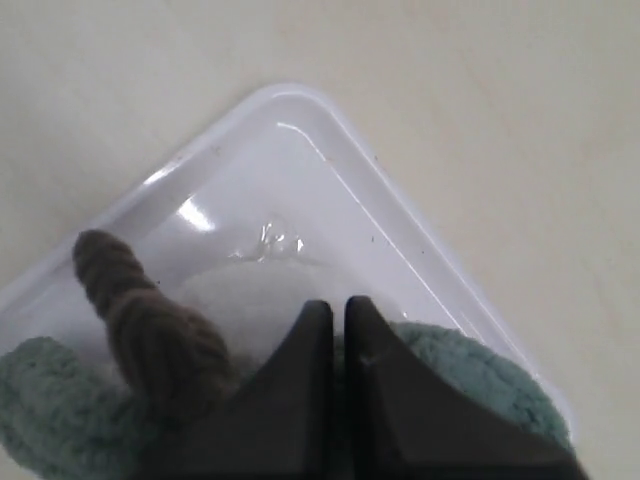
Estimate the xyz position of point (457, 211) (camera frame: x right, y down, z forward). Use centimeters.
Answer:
(7.5, -0.5, 26.8)

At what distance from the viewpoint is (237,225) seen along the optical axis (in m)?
0.238

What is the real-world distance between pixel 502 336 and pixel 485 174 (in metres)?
0.090

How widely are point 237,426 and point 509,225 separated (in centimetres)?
24.2

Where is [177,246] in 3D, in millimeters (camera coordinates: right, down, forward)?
(-66, 12, 231)

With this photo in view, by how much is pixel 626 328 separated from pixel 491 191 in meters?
0.121

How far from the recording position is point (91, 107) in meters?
0.222

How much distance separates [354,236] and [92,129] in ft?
0.435

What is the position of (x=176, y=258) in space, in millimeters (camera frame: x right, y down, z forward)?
(-67, 18, 231)

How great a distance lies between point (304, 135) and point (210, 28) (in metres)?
0.066

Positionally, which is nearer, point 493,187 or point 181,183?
point 181,183

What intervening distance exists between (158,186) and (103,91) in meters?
0.048

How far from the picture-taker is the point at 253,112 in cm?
23.6

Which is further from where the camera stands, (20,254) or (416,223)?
(416,223)

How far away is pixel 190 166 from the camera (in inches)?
9.11

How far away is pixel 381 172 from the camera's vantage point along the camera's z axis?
0.814 ft

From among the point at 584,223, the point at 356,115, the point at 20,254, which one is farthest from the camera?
the point at 584,223

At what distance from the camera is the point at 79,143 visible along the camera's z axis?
0.221 m

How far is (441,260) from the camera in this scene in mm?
266

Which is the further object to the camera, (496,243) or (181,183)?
(496,243)

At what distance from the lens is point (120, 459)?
11.6 centimetres

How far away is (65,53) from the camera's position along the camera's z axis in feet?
0.718

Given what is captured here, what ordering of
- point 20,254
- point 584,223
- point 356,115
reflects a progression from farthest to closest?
point 584,223 > point 356,115 > point 20,254
